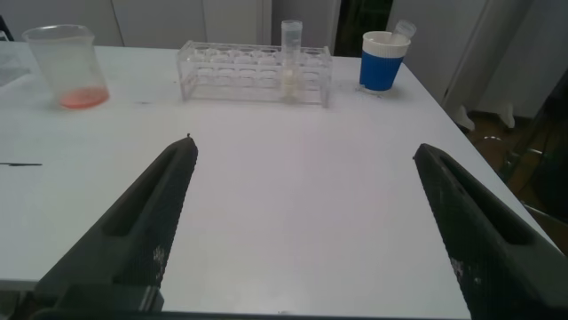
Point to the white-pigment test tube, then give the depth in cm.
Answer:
[291,60], 43.9 cm

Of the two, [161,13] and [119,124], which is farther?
[161,13]

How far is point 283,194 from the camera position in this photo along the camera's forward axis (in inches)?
12.32

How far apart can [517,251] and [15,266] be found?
33.4 centimetres

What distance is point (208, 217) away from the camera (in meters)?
0.29

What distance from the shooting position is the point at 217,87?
1.629 feet

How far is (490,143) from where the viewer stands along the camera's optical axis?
1.59m

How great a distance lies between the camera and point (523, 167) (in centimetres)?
146.4

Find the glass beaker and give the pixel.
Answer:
(65, 66)

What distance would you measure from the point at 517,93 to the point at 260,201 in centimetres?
206.6

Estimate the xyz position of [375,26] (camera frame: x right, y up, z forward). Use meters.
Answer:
(0.831, 1.207, 2.529)

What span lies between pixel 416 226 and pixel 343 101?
0.26 metres

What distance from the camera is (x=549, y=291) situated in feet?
0.21

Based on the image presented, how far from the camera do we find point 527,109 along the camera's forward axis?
174.3 centimetres

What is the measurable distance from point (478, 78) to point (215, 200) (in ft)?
6.04

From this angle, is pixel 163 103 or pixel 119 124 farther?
pixel 163 103

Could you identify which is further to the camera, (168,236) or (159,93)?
(159,93)

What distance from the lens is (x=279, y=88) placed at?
486 mm

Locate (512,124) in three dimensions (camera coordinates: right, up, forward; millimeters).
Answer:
(1384, 229, 1708)
